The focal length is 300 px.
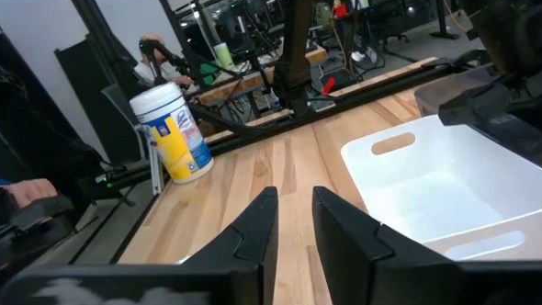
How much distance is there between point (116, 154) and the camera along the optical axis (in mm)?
3005

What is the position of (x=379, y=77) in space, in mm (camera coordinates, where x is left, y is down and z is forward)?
(-297, -204, 810)

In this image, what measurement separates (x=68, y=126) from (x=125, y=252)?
284.9 centimetres

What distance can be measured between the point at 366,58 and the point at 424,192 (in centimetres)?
366.0

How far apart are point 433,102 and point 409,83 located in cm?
26.7

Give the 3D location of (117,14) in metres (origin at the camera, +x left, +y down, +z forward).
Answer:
(1.314, -1.181, 2.534)

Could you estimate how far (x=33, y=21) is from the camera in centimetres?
247.9

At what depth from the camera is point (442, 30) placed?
417.1 centimetres

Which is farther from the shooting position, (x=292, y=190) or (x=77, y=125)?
(x=77, y=125)

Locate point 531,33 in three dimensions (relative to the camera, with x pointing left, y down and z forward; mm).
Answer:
(-213, -97, 240)

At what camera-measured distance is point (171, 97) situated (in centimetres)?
62.6

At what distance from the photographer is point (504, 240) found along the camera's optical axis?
0.216 m

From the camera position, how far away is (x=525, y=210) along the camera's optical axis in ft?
0.838

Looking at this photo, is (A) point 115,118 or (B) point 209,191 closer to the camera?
(B) point 209,191

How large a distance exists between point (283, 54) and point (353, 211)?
1.986ft

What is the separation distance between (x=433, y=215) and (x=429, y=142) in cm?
9.6

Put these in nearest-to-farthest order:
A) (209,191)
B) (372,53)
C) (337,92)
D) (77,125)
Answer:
(209,191) < (337,92) < (77,125) < (372,53)

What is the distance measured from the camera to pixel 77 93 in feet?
8.905

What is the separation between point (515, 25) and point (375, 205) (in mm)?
232

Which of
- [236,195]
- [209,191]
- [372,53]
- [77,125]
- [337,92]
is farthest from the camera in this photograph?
[372,53]

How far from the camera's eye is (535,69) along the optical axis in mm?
249

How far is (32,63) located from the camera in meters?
2.570

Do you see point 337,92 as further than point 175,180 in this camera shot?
Yes
